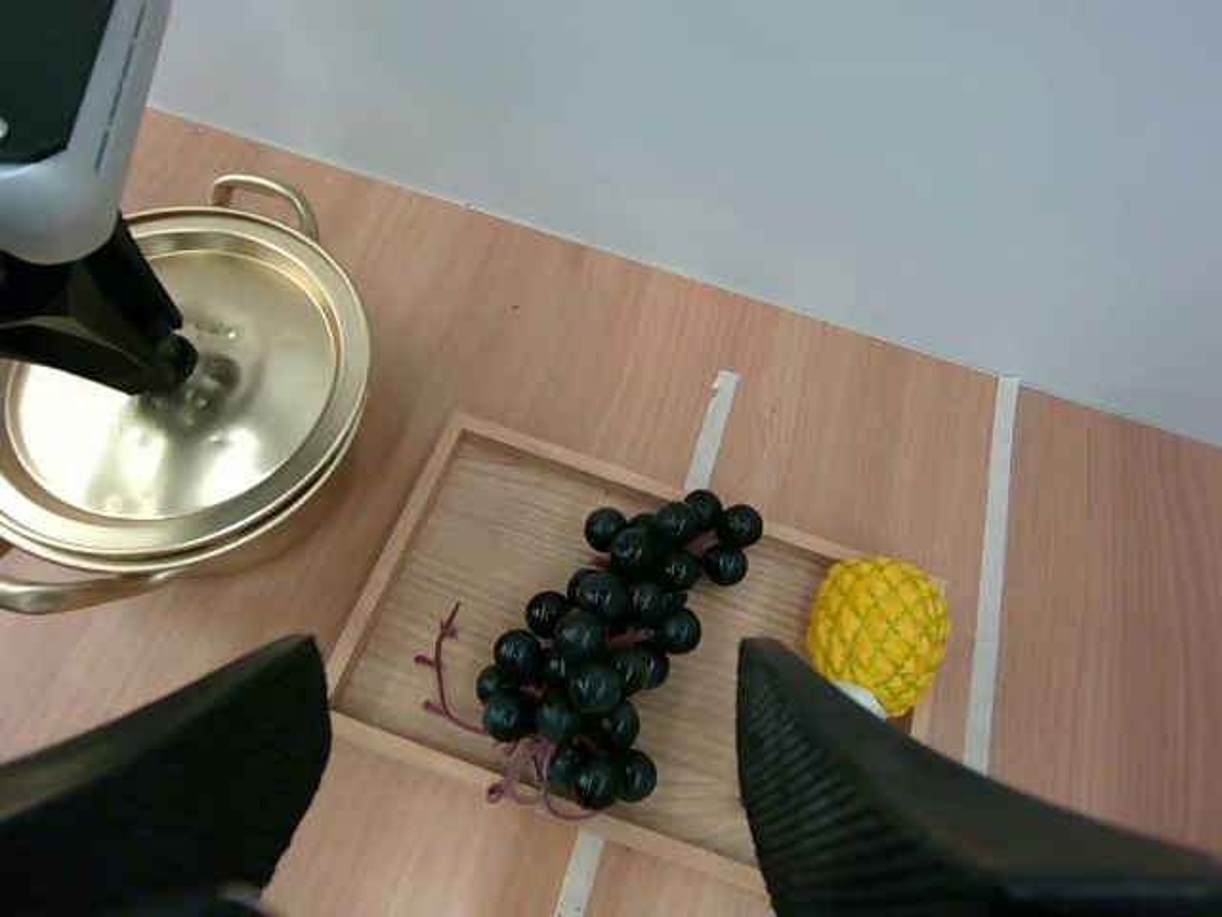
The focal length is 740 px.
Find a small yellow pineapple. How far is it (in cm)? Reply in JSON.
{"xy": [881, 625], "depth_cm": 30.7}
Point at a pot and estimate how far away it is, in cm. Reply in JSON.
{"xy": [155, 488], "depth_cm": 29.8}
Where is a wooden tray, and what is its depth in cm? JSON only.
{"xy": [485, 535], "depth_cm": 36.7}
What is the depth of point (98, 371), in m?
0.275
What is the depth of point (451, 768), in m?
0.306
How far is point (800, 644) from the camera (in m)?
0.357
